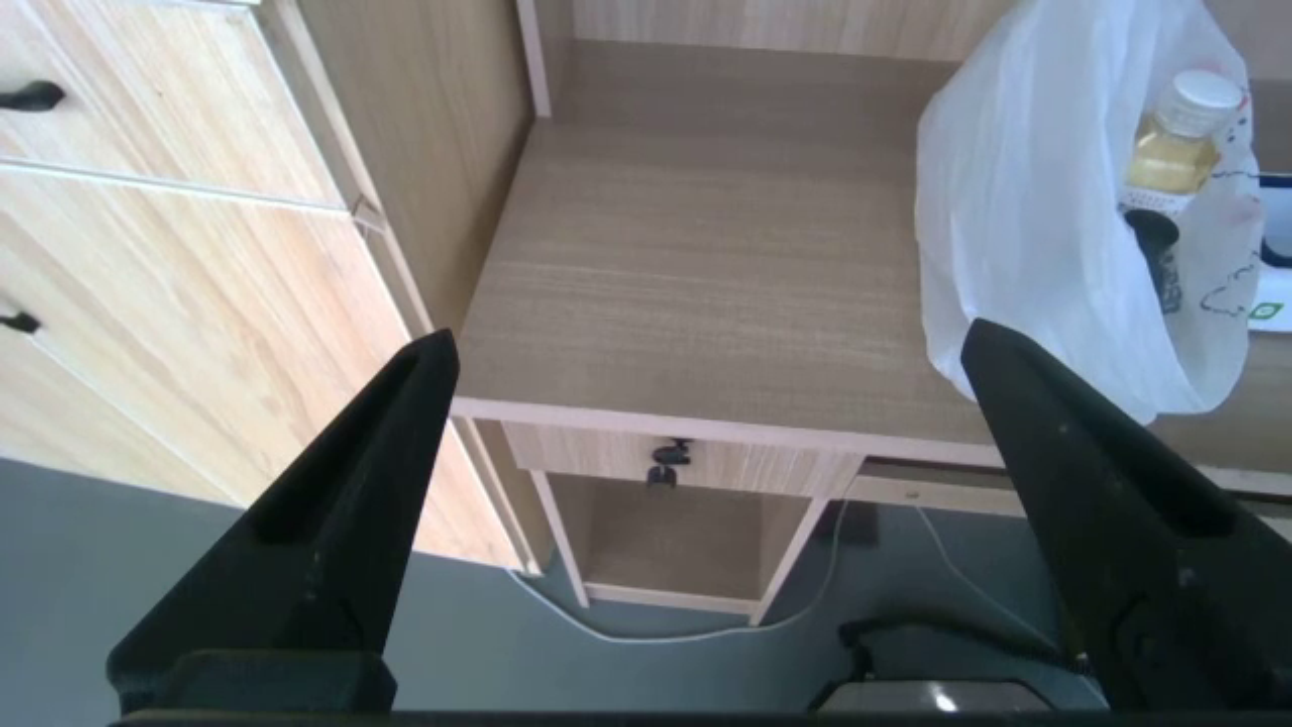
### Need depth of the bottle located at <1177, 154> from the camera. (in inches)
Around 15.5in.

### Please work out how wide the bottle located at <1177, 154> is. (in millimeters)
The bottle located at <1177, 154>: about 47mm.

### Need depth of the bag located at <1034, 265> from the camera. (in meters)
Roughly 0.386m from the viewpoint.

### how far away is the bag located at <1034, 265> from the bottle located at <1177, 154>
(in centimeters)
I get 11.5cm.

